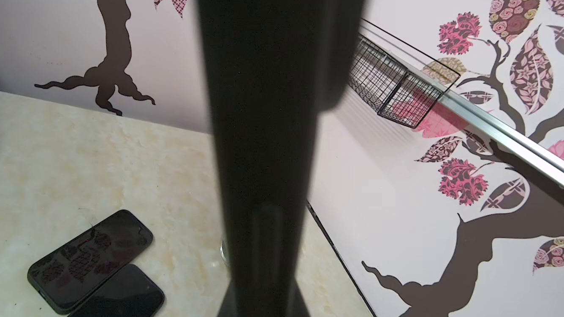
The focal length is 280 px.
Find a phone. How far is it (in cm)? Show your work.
Pixel: (69, 273)
Edges: (74, 238), (108, 278)
Size in the image = √((108 - 74)² + (278 - 238)²) = 52 px
Actual size ≈ 7.1 cm
Distance from the camera = focal length · actual size / size in the image = 280 · 7.1 / 52 = 38.2 cm
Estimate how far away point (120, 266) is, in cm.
39.6
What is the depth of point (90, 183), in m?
0.48
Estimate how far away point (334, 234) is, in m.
0.75
